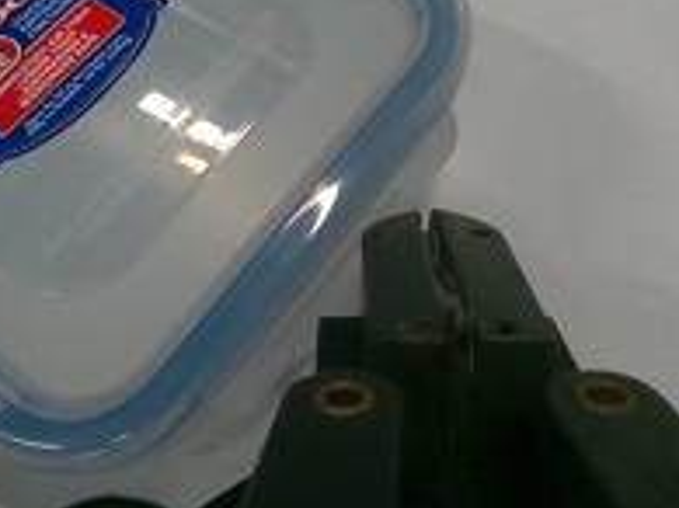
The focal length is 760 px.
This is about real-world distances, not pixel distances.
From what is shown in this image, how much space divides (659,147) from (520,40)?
0.129 feet

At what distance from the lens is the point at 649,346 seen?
136mm

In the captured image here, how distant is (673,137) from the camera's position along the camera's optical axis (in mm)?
151

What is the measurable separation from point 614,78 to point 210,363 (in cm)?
10.2

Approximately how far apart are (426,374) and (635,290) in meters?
0.076

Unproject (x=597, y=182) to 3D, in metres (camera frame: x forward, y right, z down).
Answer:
(0.150, 0.052, -0.014)

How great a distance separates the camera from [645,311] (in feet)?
0.453

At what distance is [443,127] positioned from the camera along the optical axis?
159 mm

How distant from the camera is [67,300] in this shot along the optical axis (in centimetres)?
14.6

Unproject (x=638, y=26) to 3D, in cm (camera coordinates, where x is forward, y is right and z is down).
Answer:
(16.3, 6.6, -5.0)

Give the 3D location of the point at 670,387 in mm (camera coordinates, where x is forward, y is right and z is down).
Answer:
(132, 58, 24)

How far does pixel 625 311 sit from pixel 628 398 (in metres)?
0.071

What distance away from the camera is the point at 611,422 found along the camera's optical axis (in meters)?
0.069

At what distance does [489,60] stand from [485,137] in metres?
0.020

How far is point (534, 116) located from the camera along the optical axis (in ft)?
0.518

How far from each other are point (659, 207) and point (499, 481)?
8.7 centimetres

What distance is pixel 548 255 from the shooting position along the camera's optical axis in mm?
145

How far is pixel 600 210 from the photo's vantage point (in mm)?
147
